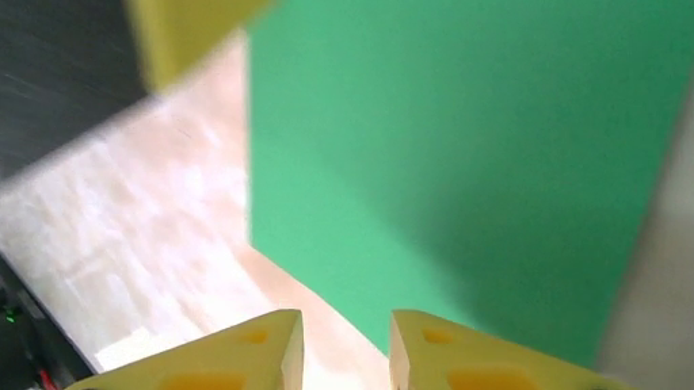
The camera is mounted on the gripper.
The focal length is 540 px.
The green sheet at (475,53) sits 5 cm from the gripper's fingertips.
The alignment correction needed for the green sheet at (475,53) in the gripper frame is 2 cm right and 5 cm up.
